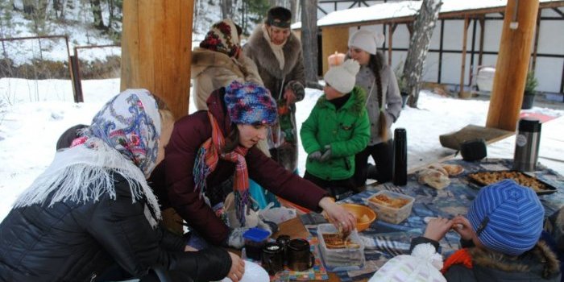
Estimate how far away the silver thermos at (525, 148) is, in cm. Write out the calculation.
Edges: (530, 118), (524, 171)
True size across the line of sight ≈ 37.9 cm
Size in the image = sqrt((530 - 524)^2 + (171 - 118)^2) = 53 px
Focal length ≈ 420 px
Distance from the camera = focal length * true size / size in the image = 420 * 37.9 / 53 = 300.3 cm
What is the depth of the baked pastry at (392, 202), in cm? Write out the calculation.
Edges: (370, 197), (408, 203)
True size across the line of sight ≈ 20.0 cm
Size in the image = sqrt((408 - 370)^2 + (203 - 197)^2) = 38 px
Distance from the camera = focal length * true size / size in the image = 420 * 20.0 / 38 = 221.1 cm
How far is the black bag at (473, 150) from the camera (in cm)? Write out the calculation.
Edges: (459, 150), (486, 150)
True size across the line of sight ≈ 20.6 cm
Size in the image = 486 - 459 = 27 px
Distance from the camera = focal length * true size / size in the image = 420 * 20.6 / 27 = 320.4 cm
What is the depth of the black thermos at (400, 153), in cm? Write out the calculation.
Edges: (400, 128), (400, 186)
True size across the line of sight ≈ 35.7 cm
Size in the image = 186 - 128 = 58 px
Distance from the camera = focal length * true size / size in the image = 420 * 35.7 / 58 = 258.5 cm
